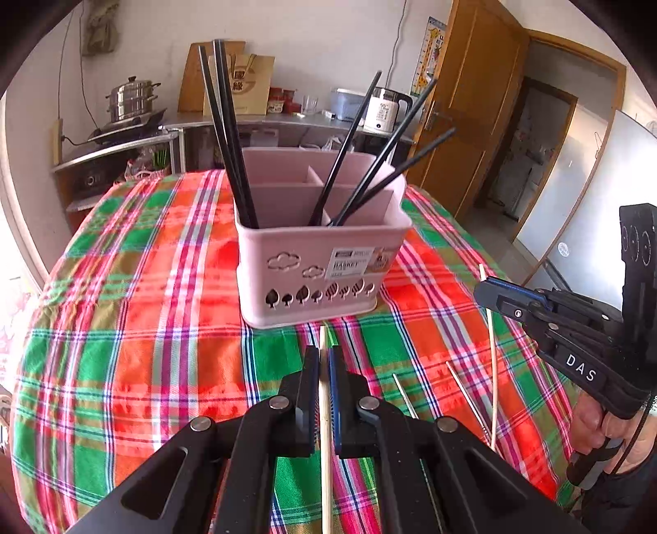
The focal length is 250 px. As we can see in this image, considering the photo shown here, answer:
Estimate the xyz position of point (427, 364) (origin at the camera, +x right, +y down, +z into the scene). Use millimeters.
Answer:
(105, 79, 237)

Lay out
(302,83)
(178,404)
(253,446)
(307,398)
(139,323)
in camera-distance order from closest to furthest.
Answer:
(253,446) → (307,398) → (178,404) → (139,323) → (302,83)

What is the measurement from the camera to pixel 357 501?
14.0 cm

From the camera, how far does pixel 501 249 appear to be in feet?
6.87

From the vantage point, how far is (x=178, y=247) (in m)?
0.28

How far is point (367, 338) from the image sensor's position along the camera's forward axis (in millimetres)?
248

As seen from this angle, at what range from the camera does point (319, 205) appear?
206 millimetres

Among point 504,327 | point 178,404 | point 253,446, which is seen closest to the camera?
point 253,446

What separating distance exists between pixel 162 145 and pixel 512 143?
362.8 centimetres

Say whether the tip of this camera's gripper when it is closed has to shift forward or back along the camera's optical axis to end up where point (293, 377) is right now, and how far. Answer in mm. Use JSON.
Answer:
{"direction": "back", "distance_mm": 34}

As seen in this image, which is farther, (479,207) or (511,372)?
(479,207)

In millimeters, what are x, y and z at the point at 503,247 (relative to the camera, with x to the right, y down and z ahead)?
(1882, -427, 2164)

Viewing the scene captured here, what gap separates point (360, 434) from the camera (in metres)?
0.07

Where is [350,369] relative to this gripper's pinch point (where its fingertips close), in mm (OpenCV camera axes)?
(23, 40, 89)

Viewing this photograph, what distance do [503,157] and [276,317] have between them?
138.43 inches

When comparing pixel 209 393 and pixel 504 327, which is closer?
pixel 209 393

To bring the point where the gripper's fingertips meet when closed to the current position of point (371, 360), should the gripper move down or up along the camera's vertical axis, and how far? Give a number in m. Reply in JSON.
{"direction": "down", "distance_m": 0.035}

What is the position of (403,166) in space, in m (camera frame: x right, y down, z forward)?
(0.054, -0.084, 0.155)

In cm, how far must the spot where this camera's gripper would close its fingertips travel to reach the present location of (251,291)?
10.3

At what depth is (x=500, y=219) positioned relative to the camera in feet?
8.92

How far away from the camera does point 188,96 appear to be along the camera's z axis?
2.980ft

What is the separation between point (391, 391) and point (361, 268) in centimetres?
11.6

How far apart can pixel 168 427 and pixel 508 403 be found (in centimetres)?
34.3

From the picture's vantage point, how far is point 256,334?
22.6 cm

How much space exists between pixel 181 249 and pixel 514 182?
13.222ft

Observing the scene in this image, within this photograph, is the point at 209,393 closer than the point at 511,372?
Yes

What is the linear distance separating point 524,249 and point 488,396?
2856 millimetres
